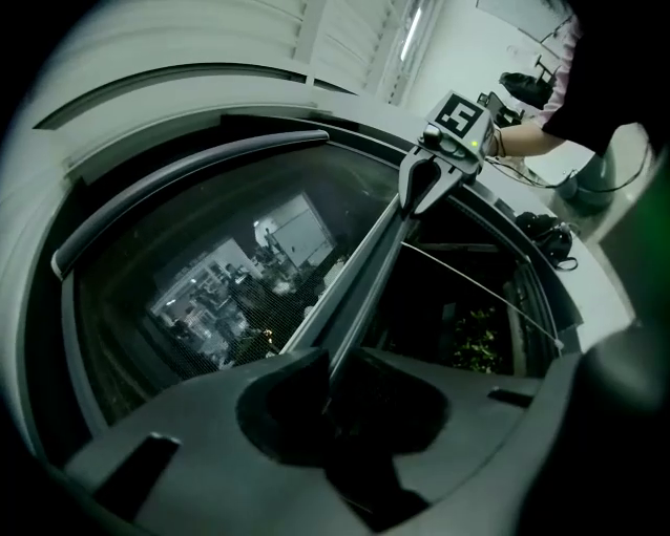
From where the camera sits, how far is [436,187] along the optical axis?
19.5 cm

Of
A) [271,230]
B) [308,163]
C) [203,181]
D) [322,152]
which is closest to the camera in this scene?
[271,230]

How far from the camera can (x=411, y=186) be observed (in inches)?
8.59

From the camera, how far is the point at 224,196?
18.9cm

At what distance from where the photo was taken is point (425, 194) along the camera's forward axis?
208 mm

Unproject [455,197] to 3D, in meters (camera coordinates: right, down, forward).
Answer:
(0.351, -0.207, 0.374)

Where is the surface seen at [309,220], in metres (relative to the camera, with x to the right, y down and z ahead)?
(-0.031, -0.057, 0.186)

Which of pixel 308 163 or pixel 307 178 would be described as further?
pixel 308 163

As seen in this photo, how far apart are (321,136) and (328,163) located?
18.8 cm

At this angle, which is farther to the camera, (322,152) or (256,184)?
(322,152)

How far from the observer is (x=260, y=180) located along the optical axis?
22.4cm

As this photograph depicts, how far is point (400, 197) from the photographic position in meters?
0.23

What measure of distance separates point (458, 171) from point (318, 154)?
1.032 feet

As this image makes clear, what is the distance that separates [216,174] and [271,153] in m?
0.14

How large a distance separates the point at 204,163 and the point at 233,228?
17.1cm

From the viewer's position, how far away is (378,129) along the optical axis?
94.8 centimetres

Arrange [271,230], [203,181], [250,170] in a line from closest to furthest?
[271,230], [203,181], [250,170]

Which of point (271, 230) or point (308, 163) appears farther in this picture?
point (308, 163)

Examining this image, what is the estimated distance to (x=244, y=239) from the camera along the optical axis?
15.2 centimetres

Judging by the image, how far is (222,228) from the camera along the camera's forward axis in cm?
15.5

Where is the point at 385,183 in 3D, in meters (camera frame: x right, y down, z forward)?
(0.109, -0.183, 0.307)

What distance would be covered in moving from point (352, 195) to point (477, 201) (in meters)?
0.42

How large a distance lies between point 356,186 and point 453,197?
1.041 feet
